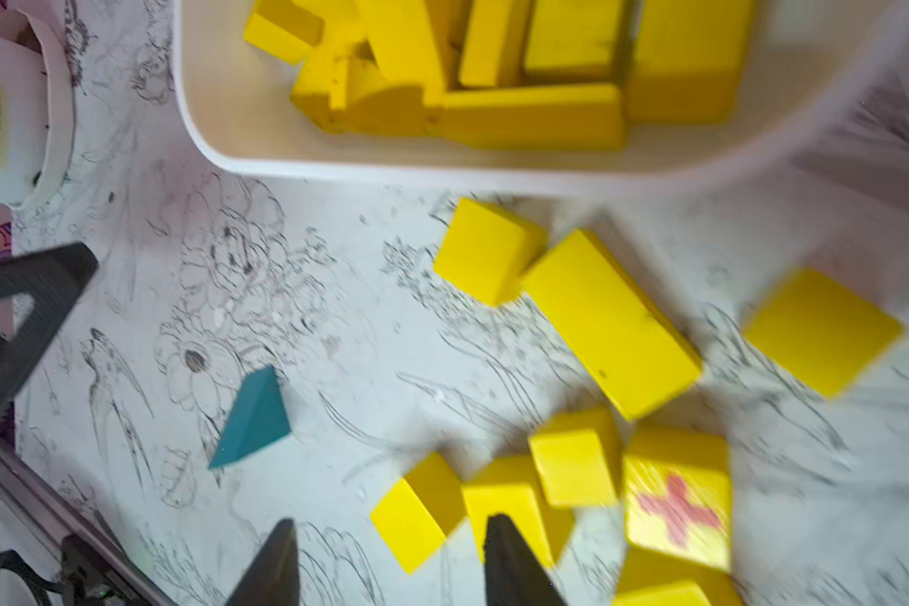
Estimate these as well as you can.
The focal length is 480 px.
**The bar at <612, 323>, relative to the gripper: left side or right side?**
Right.

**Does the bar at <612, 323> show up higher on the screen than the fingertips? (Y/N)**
Y.

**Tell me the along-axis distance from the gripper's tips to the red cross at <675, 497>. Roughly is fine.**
Roughly 4 centimetres.

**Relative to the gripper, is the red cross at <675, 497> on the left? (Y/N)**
N.

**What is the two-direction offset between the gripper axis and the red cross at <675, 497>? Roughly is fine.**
9 centimetres right, 4 centimetres down.

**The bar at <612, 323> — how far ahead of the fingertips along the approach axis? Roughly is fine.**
Roughly 8 centimetres.

